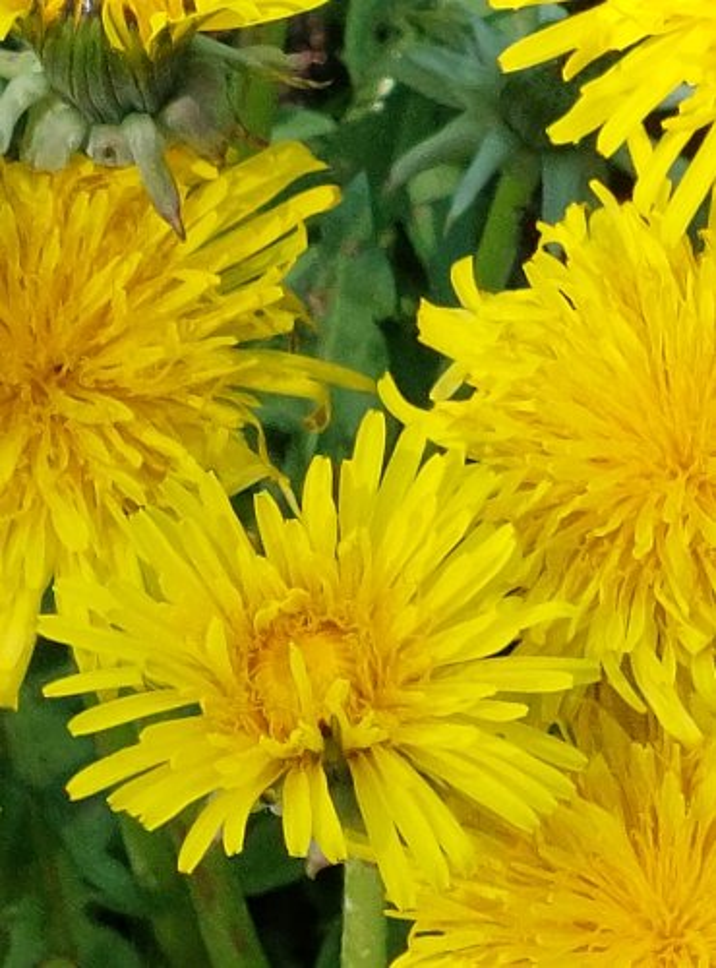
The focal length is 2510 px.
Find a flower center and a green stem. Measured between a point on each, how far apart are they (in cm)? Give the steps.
Flower center: at (306, 666), depth ≈ 16.3 cm
Green stem: at (506, 223), depth ≈ 21.1 cm
Gap in the image plane ≈ 3.7 cm
Depth gap = 21.1 − 16.3 = 4.8 cm
Distance = √(gap in the image plane² + depth gap²) = √(3.7² + 4.8²) = 6.1 cm
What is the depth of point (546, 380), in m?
0.18
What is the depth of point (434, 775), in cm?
16.6
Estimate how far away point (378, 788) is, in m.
0.16
